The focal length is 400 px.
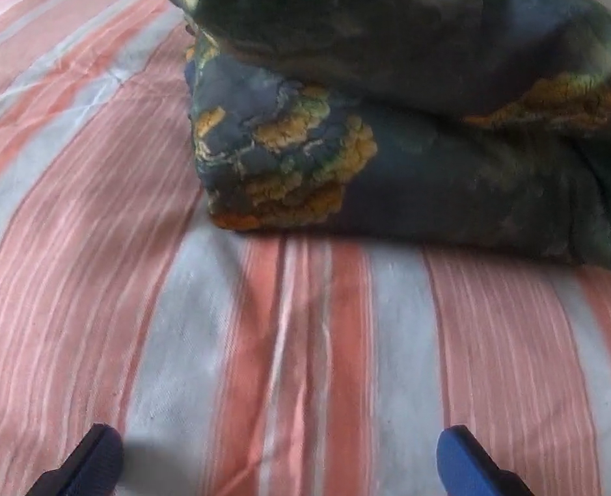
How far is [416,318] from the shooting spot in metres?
0.163

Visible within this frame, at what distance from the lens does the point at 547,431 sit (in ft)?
0.453

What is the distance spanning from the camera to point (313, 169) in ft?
0.508

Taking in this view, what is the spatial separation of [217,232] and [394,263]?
0.080m

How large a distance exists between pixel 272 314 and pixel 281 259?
0.027 metres

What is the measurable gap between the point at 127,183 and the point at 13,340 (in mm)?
93

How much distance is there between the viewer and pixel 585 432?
0.463 feet

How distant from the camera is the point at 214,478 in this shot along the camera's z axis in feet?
0.351

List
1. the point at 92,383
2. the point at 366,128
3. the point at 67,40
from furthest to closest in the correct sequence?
the point at 67,40
the point at 366,128
the point at 92,383

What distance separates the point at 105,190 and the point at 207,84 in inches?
2.77

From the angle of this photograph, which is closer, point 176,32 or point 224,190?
point 224,190

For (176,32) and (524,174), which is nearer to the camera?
(524,174)

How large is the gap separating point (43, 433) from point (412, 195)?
6.52 inches

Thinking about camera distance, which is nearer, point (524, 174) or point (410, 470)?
point (410, 470)

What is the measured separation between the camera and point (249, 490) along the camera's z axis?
0.350 feet

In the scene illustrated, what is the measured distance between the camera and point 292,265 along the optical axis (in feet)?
0.548

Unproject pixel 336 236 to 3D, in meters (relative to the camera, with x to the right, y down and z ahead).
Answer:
(0.014, -0.005, 0.183)

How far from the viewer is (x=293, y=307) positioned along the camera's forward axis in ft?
0.504

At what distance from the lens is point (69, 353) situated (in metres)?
0.124

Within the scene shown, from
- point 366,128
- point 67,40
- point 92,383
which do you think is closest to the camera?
point 92,383

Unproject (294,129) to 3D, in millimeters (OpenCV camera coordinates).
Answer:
(-4, -47, 154)

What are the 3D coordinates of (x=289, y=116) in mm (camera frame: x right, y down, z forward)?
(-6, -52, 154)

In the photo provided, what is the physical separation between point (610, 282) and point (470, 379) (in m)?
0.164
